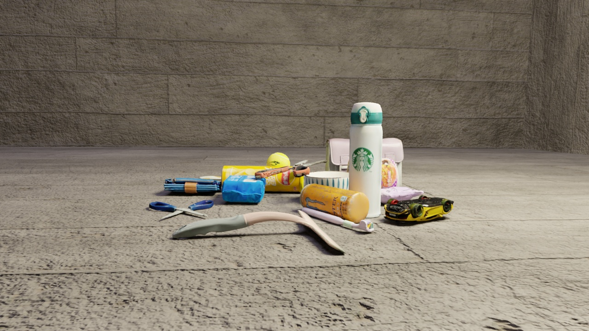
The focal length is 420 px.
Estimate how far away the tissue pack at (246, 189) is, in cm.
100.0
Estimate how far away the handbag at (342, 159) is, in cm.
113.2
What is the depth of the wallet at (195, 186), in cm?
108.4
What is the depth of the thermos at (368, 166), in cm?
83.9
